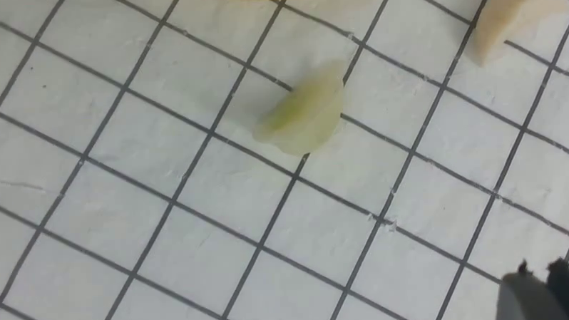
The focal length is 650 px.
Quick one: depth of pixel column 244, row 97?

12.9 in

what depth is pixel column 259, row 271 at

12.4 in

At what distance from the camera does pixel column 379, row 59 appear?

13.4 in

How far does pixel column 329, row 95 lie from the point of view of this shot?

12.4 in

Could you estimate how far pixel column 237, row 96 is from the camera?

12.9 in

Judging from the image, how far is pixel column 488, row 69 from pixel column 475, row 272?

4.2 in

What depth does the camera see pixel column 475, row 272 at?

12.8 in

